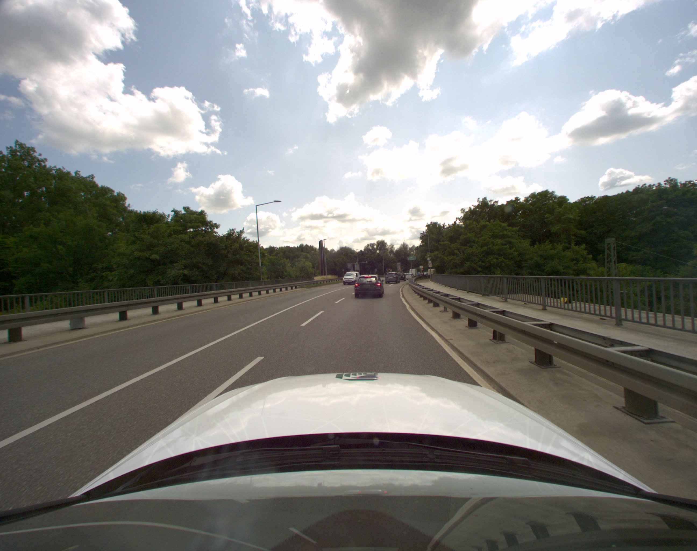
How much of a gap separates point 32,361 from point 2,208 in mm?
66358

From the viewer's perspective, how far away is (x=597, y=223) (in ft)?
172

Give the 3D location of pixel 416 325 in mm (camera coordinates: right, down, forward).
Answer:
(1803, 1453, 7389)

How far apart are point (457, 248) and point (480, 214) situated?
2068 cm

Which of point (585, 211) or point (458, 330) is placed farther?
point (585, 211)

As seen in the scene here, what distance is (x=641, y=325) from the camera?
531 centimetres

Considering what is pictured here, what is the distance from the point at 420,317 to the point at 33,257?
38481 mm

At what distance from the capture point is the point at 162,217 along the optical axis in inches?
1016

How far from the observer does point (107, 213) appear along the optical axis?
48.9 meters

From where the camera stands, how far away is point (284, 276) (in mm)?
35859

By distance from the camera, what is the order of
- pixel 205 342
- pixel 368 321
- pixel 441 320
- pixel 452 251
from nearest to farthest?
pixel 205 342 < pixel 441 320 < pixel 368 321 < pixel 452 251

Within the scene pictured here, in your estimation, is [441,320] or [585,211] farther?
[585,211]

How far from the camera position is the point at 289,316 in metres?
9.68

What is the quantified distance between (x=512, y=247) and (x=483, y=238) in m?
8.09

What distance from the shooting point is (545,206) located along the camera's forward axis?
5081cm

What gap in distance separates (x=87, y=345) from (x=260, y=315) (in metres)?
4.72

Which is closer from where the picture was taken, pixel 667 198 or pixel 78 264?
pixel 78 264

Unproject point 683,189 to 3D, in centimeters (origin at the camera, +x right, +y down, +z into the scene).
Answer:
(5230, -1315, 4136)

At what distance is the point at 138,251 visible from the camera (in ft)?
70.7

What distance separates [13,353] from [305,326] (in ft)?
19.8

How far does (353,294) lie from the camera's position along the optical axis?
1921 cm

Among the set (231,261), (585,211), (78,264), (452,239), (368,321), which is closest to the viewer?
(368,321)

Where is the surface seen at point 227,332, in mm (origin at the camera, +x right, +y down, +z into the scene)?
(-3383, 1558, 6985)
